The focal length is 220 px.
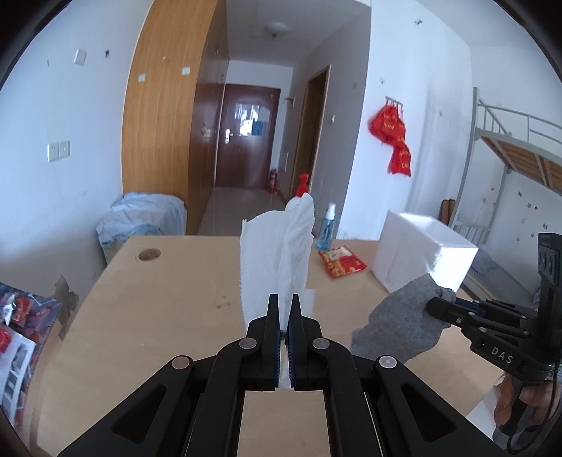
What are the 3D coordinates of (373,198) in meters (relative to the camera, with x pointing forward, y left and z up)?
(1.764, -0.800, 0.405)

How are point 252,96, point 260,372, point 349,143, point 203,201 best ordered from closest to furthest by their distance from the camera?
point 260,372, point 349,143, point 203,201, point 252,96

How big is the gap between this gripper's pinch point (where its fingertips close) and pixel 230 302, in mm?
254

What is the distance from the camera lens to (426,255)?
0.332 m

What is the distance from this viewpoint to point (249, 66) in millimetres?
2917

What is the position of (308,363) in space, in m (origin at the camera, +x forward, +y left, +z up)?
(0.071, -0.009, -0.043)

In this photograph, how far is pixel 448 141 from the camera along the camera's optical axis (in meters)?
1.611

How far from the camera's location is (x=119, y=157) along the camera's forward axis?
119.7cm

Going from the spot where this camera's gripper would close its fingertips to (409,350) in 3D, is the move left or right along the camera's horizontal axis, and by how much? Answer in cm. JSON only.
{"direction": "right", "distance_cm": 12.4}

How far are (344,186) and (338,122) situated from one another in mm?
649

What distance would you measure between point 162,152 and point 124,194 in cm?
47.3

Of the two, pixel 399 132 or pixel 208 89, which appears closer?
pixel 399 132

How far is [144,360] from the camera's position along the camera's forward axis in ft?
0.718

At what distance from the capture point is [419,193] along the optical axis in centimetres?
184.3

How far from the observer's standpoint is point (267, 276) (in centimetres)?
13.3

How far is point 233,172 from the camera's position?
12.597ft

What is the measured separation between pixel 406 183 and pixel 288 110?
2.634m

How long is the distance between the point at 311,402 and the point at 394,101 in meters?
2.021

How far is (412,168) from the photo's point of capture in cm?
169.1

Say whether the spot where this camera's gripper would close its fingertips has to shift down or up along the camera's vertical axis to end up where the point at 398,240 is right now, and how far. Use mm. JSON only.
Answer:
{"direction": "up", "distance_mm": 43}

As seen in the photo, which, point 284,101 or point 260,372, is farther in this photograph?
point 284,101

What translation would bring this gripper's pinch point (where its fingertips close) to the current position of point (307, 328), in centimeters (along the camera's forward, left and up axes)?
(-3.9, -1.1, -0.3)

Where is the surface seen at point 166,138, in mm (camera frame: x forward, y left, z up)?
(1277, 848, 774)

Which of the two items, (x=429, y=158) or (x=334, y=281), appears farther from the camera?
(x=429, y=158)

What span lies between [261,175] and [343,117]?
99.56 inches

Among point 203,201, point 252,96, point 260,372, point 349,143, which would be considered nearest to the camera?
point 260,372

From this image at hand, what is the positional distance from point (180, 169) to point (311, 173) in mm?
1535
